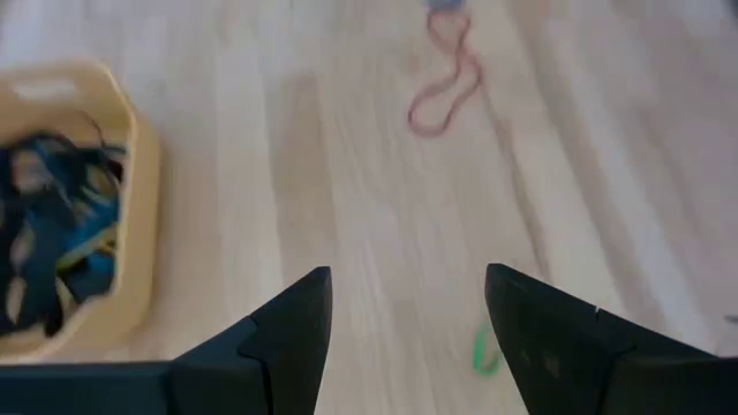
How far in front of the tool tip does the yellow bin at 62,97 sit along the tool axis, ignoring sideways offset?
20.2 centimetres.
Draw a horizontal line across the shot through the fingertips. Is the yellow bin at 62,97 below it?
No.
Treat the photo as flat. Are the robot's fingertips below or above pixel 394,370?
Above.
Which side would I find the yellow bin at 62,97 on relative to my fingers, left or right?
Left.
